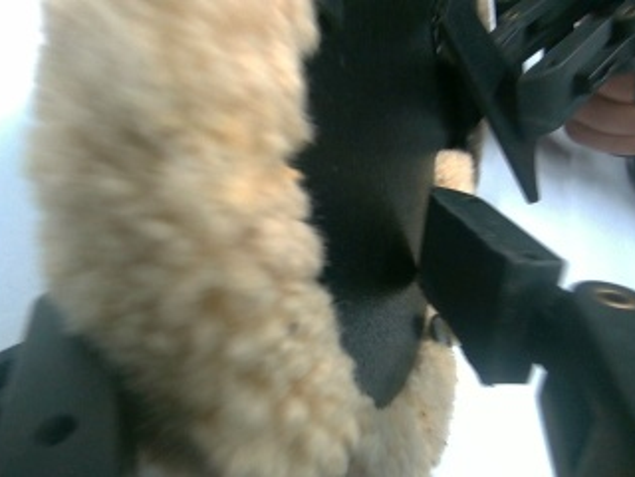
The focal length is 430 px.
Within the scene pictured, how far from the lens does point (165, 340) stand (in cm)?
6.3

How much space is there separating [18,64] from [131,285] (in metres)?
0.100

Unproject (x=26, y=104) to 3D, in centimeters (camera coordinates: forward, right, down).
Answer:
(11.3, -8.1, -3.7)

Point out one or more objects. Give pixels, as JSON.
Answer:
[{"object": "black backing", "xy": [374, 169]}]

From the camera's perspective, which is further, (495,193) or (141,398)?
(495,193)

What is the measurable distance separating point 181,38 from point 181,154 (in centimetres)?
1.6

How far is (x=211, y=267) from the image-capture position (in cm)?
6.4

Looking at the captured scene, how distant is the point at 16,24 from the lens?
0.408ft

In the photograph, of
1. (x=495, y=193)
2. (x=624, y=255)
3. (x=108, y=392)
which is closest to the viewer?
(x=108, y=392)

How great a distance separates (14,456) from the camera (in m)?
0.046

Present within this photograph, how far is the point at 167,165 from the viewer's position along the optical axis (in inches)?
2.40

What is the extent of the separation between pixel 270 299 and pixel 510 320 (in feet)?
0.139

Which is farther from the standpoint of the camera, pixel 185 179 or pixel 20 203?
pixel 20 203

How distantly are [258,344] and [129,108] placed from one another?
4.0 cm

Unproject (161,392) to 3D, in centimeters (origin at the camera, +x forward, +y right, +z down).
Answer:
(6.3, -2.4, 2.3)

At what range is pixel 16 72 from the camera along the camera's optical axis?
0.383ft

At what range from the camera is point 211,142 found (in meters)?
0.063

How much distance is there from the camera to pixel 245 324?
66 mm
